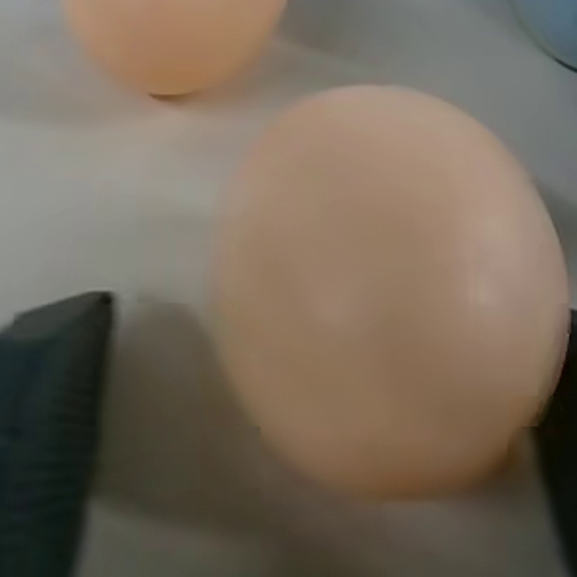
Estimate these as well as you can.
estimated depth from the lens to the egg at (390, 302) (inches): 2.9
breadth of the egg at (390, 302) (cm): 3.9
